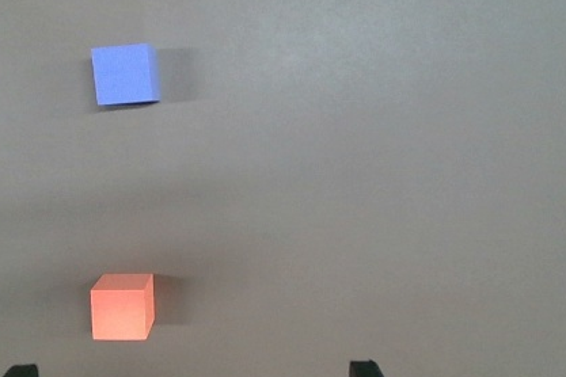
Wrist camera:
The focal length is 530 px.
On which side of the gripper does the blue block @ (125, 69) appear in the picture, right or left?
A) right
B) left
B
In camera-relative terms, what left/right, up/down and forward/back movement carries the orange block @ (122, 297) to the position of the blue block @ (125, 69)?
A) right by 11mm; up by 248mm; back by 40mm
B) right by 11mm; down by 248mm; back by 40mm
A
